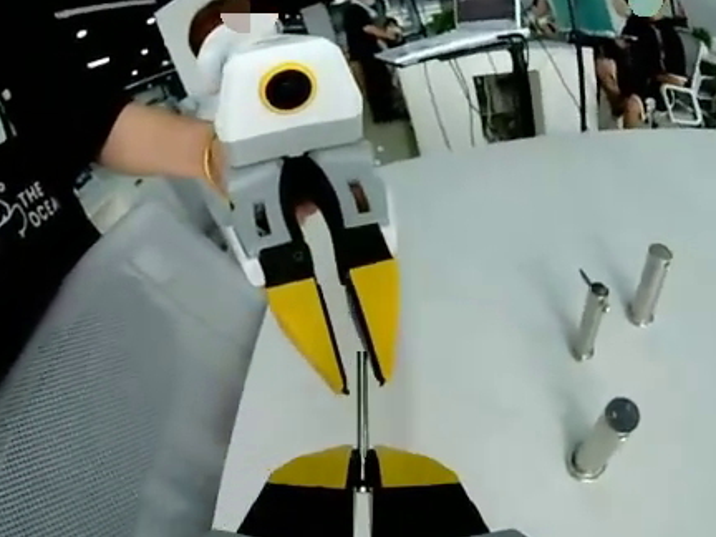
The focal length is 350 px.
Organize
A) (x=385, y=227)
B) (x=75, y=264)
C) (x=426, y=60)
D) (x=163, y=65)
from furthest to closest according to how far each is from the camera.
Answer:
(x=163, y=65)
(x=426, y=60)
(x=75, y=264)
(x=385, y=227)

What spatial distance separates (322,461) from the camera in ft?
0.303

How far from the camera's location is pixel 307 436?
22.7cm

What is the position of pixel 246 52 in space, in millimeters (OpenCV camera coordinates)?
(-51, -102, 136)

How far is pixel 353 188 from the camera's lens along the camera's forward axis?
17.6 centimetres

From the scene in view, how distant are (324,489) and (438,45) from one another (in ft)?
2.134

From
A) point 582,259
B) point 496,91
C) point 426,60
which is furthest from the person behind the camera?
point 496,91

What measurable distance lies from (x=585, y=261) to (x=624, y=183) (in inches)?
7.36

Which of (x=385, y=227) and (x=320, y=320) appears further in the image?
(x=385, y=227)

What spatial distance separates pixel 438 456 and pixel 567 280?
186mm

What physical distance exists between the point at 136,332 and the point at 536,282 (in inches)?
13.82

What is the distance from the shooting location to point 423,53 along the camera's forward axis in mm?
518

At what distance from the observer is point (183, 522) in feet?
0.715

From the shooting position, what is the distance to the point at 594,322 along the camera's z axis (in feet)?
0.601

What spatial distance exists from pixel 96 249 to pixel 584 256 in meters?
0.439

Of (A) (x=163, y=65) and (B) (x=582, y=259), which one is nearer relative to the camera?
(B) (x=582, y=259)

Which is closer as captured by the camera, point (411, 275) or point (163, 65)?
point (411, 275)

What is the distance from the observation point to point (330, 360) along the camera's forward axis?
128mm

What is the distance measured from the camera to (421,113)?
1.857 m

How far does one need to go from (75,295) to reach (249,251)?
19.6 centimetres

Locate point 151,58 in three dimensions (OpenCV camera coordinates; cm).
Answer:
(-271.3, -289.1, 351.9)

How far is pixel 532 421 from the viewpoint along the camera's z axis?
188 mm

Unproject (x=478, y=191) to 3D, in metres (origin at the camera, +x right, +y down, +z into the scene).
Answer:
(0.151, -0.098, 0.420)
